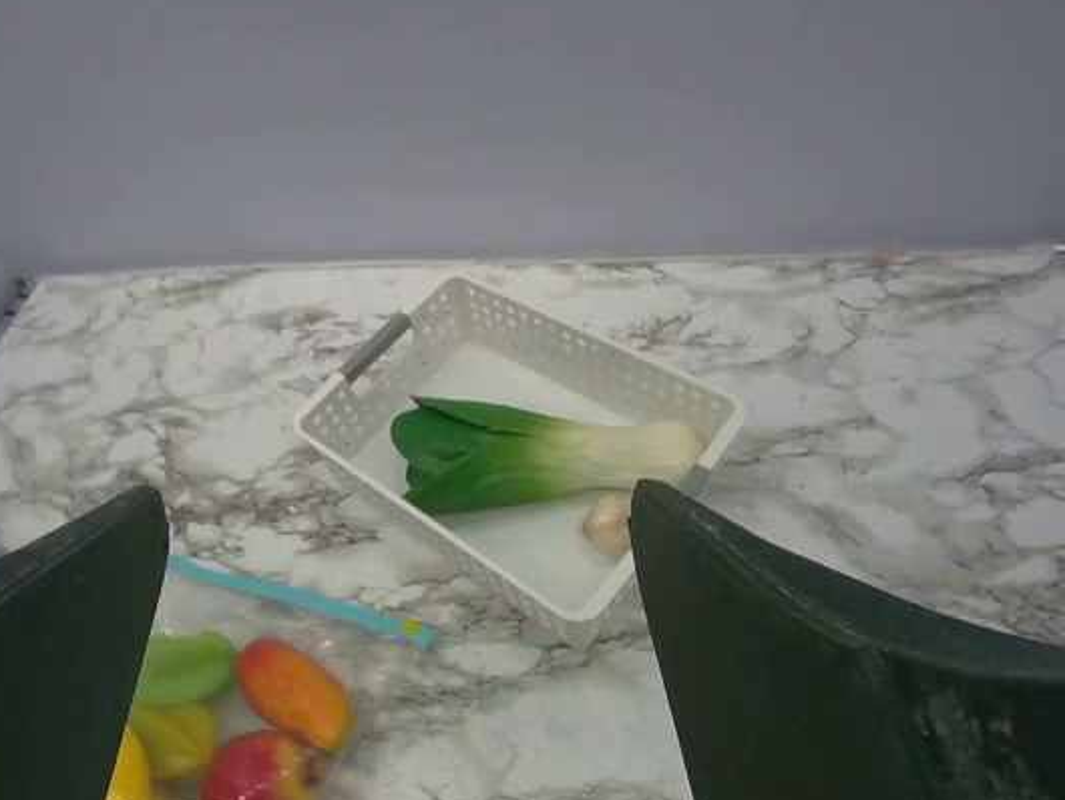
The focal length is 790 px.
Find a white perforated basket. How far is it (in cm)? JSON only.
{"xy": [483, 344], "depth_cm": 76.1}
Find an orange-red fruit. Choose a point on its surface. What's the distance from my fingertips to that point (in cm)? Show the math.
Where the fingertips would meet: pixel (394, 502), depth ≈ 14.9 cm
Orange-red fruit: pixel (294, 694), depth ≈ 53.8 cm
Ahead = object depth - fingertip depth = 53.8 - 14.9 = 38.9 cm
Right of the fingertips ≈ -8.5 cm
Down from the fingertips ≈ 18.3 cm
Distance = sqrt(ahead^2 + right^2 + down^2) = sqrt(38.9^2 + (-8.5)^2 + 18.3^2) = 43.8 cm
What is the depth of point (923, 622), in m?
0.081
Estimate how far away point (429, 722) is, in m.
0.556
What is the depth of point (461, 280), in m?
0.713
